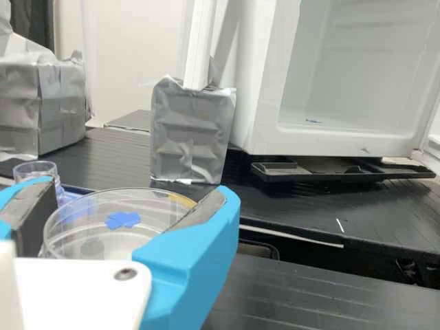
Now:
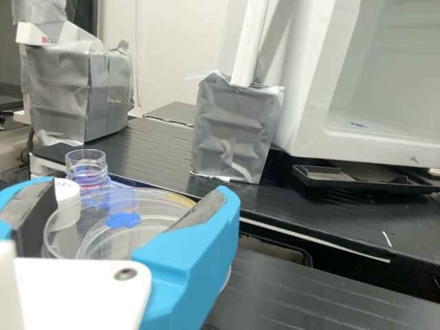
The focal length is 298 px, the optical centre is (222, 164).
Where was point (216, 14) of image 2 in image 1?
[175, 21]
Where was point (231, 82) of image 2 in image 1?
[183, 86]
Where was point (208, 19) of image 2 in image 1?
[168, 26]
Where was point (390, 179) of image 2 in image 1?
[345, 169]
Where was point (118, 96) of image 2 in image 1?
[72, 107]
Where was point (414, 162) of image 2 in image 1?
[365, 152]
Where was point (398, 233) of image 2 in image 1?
[351, 219]
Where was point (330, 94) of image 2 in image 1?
[280, 93]
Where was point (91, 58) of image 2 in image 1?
[39, 70]
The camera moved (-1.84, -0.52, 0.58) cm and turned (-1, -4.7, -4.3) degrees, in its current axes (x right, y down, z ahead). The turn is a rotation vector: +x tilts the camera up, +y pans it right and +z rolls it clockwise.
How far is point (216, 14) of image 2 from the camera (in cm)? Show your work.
Same point in image 1: (175, 21)
Lens distortion: small
With the camera's turn undone = (175, 21) rotated by (1, 4.7, 4.3) degrees = (210, 14)
Parallax in x = 210 - 216 = -6 px, too small to triangulate
Depth ≈ 109.5 cm
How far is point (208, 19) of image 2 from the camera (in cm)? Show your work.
Same point in image 1: (168, 26)
Lens distortion: small
With the camera's turn undone = (168, 26) rotated by (1, 4.7, 4.3) degrees = (203, 18)
Parallax in x = 203 - 208 = -5 px, too small to triangulate
Depth ≈ 110.5 cm
